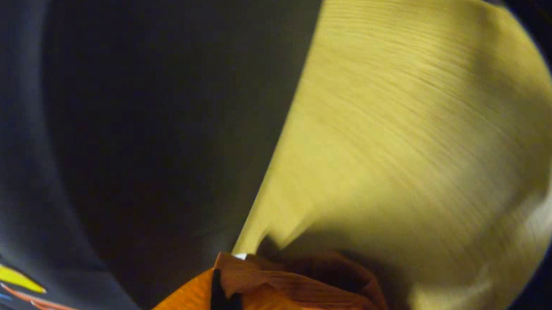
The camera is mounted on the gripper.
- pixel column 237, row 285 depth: 0.101 m
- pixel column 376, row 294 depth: 0.101 m
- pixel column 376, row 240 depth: 0.124 m
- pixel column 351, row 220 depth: 0.145 m
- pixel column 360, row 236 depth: 0.135 m
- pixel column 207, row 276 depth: 0.113 m
